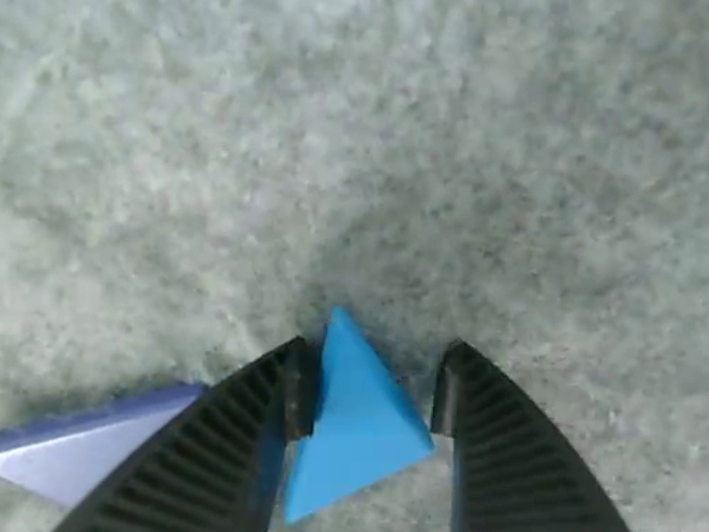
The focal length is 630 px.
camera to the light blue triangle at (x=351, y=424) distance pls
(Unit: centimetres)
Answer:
11.8 centimetres
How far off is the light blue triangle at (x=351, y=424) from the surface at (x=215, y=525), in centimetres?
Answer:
3.8 centimetres
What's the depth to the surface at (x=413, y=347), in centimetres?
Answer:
11.5 centimetres
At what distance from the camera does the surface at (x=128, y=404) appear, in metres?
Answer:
0.119 metres
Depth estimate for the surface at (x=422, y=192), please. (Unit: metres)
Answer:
0.100 metres
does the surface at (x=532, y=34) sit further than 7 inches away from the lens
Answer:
No
